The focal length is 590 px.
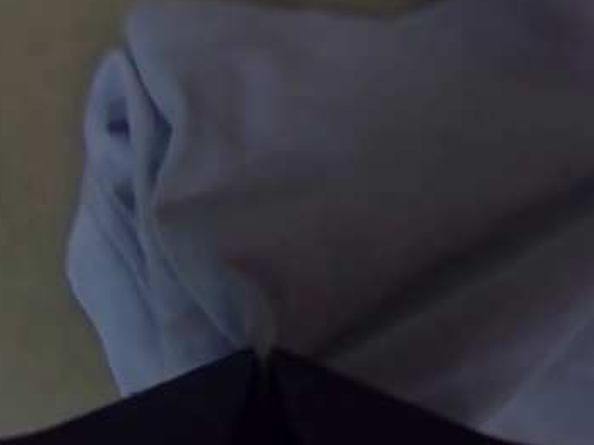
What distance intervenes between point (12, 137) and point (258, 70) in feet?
0.32

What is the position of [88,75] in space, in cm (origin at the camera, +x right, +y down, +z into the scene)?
(-7.9, -5.6, 20.9)

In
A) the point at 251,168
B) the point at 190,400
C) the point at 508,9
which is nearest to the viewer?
the point at 190,400

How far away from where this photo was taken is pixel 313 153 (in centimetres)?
17.5

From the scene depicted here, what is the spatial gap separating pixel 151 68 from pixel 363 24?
7.5 centimetres

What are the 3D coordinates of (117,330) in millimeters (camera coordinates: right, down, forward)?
(-51, 31, 160)

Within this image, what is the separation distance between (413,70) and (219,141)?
0.07 meters

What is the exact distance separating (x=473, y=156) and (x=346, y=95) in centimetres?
4.5

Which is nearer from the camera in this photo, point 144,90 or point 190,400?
point 190,400

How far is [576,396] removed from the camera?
0.483 ft

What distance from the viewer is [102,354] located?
163mm

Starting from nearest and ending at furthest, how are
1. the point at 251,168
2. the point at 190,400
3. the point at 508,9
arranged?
the point at 190,400 → the point at 251,168 → the point at 508,9

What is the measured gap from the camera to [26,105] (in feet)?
0.68

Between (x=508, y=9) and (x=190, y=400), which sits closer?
(x=190, y=400)

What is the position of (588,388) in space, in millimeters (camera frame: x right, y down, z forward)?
(83, 47, 148)

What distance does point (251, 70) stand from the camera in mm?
185

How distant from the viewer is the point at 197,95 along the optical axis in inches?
7.03

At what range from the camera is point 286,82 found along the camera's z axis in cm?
18.5

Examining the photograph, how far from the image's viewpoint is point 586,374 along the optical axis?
0.15 meters

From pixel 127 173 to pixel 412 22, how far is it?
0.11 metres

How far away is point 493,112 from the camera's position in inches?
7.12

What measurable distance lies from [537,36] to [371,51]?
63 mm

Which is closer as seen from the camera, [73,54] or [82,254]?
[82,254]
